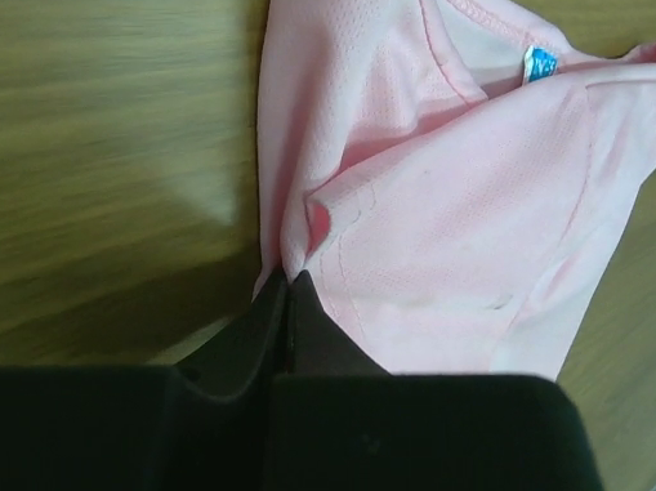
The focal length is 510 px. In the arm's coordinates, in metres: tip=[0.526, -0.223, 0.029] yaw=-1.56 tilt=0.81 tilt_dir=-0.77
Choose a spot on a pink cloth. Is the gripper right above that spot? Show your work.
Pink cloth: at (450, 197)
Going straight down, the gripper lands at: (279, 273)
Gap right in the picture ≈ 0.064 m
Gap up in the picture ≈ 0.014 m
Picture right, in the arm's axes = (cos(yaw), sin(yaw)) = (cos(-1.56), sin(-1.56)) = (0.011, -1.000)
Picture up, in the arm's axes = (-sin(yaw), cos(yaw)) = (1.000, 0.011)
Move = gap right × picture right + gap up × picture up = 0.064 × (0.011, -1.000) + 0.014 × (1.000, 0.011) = (0.015, -0.064) m
Target = tip + move = (0.526, -0.223) + (0.015, -0.064) = (0.541, -0.287) m
Distance to move = √(0.015² + (-0.064)²) = 0.066 m
Lined up (within 0.02 m)? 0.066 ≥ 0.02, so no
